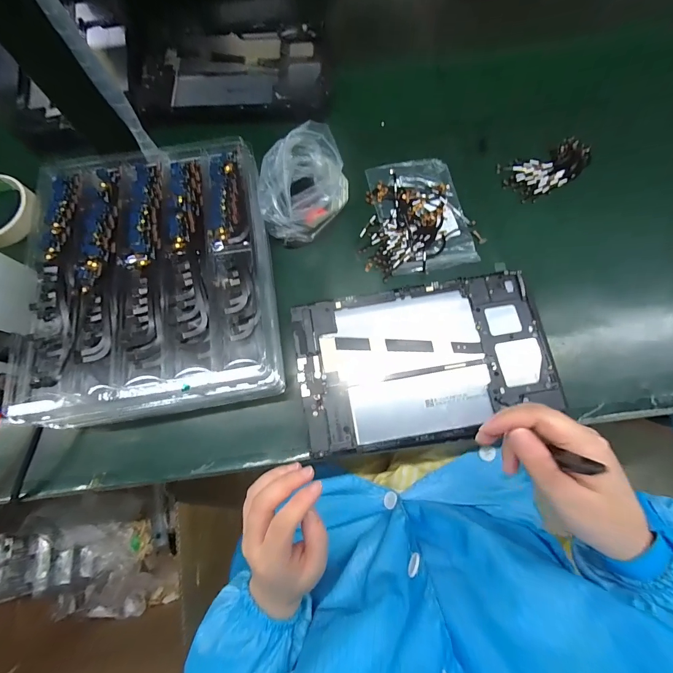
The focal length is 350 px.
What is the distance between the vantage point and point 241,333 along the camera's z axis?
32.5cm

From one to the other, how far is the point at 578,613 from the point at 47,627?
0.867 m

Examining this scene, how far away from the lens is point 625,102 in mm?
493

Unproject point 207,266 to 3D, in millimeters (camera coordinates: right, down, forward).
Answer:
(-123, -67, 331)

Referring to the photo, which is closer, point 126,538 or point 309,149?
point 309,149

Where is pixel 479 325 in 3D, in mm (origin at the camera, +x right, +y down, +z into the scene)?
(142, -11, 345)

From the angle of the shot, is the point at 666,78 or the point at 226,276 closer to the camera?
the point at 226,276

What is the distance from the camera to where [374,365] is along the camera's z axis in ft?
1.114

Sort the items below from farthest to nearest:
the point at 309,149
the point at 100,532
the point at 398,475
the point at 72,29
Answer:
the point at 100,532 → the point at 398,475 → the point at 309,149 → the point at 72,29

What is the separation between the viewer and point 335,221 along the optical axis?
0.407 meters

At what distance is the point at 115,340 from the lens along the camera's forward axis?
1.014 feet

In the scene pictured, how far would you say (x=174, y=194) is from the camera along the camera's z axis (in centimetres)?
35.9

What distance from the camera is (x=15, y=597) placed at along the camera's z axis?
0.598 metres

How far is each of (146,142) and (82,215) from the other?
0.107m

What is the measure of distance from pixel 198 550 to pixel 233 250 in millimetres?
463

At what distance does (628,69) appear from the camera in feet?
1.598

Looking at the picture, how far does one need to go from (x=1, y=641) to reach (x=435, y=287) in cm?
89.4

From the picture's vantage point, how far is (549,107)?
22.54 inches

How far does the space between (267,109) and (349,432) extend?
1.330ft

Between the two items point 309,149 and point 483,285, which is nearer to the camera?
point 483,285

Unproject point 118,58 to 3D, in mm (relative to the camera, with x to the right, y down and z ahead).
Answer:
(-306, -389, 484)

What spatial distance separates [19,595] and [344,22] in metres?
1.432

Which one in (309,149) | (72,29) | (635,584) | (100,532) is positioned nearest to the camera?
(635,584)
